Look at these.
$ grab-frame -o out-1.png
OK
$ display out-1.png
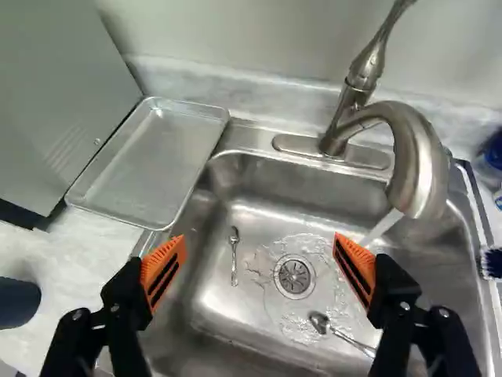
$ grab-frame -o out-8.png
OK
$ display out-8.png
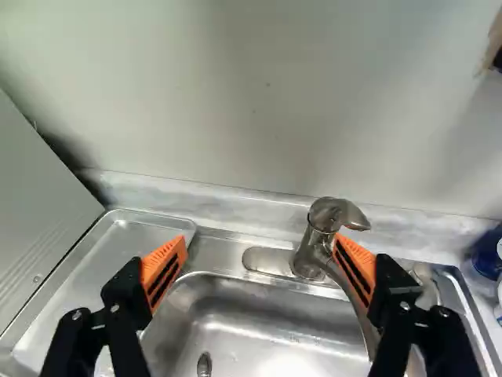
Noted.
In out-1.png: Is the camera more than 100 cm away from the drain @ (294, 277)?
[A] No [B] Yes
[A] No
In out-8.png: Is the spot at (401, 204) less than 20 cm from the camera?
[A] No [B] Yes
[A] No
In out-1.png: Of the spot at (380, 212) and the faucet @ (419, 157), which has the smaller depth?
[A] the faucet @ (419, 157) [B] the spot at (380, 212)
[A] the faucet @ (419, 157)
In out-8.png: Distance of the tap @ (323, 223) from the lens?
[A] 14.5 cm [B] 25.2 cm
[B] 25.2 cm
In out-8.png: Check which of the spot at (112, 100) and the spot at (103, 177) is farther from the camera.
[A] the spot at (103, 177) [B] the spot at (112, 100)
[A] the spot at (103, 177)
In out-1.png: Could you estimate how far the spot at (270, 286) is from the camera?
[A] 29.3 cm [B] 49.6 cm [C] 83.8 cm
[B] 49.6 cm
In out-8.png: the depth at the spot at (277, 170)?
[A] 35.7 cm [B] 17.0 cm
[A] 35.7 cm
